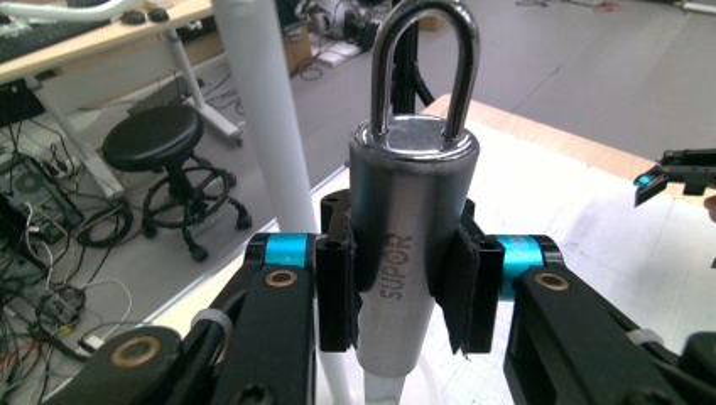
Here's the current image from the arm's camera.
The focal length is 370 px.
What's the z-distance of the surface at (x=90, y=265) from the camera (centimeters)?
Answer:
135.8 centimeters
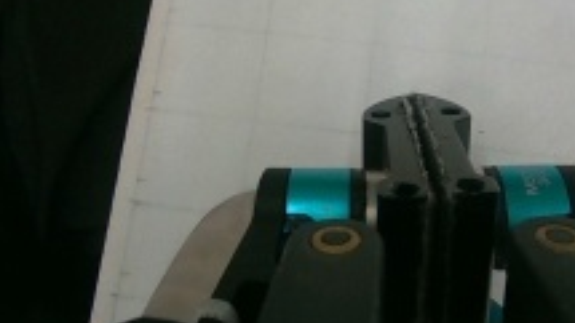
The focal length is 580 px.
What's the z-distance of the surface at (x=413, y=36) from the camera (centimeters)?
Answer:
12.1 centimeters
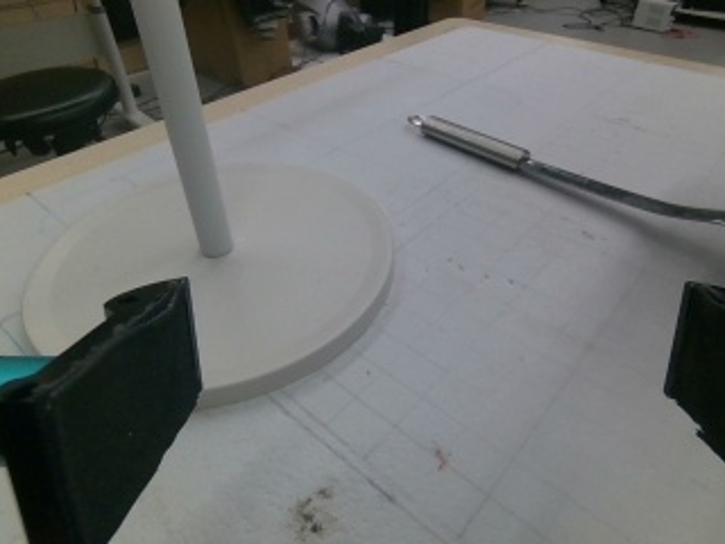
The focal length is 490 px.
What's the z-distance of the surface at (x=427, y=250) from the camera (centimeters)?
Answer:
30.9 centimeters
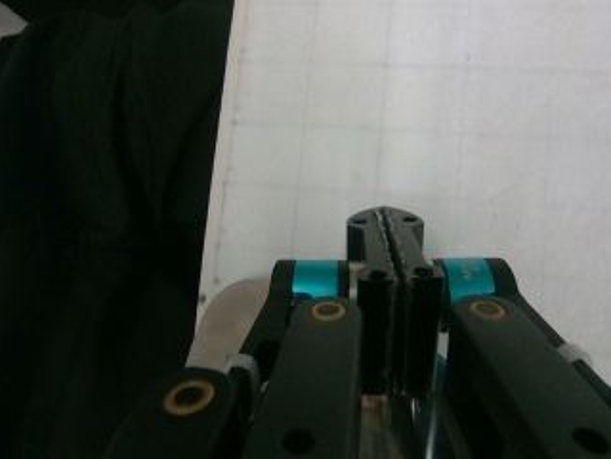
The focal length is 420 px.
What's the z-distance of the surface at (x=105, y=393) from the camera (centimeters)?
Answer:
25.9 centimeters
